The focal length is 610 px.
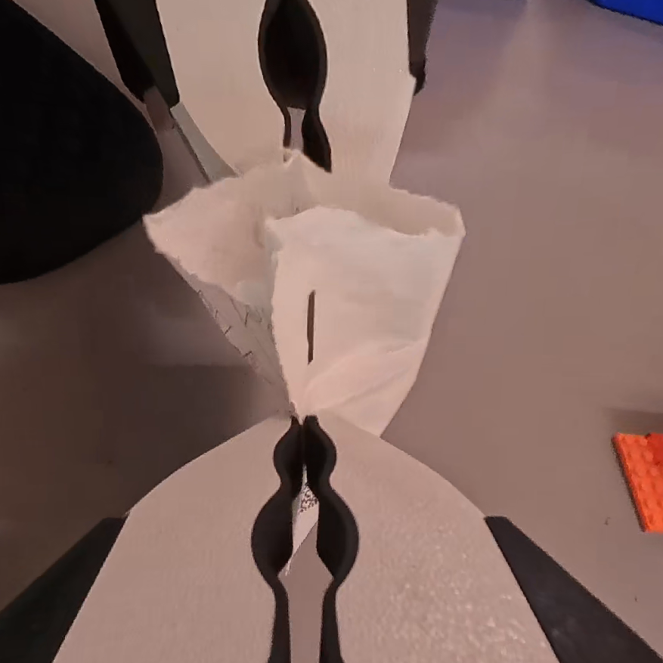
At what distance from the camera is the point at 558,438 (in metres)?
0.28

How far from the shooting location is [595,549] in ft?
0.81

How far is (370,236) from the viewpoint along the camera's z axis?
0.12m

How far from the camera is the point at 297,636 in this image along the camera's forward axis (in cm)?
18.5

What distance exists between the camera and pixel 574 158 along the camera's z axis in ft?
1.43

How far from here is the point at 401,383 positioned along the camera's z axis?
142mm

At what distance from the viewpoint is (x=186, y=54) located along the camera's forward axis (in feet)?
0.52

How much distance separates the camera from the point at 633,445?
28.7 centimetres
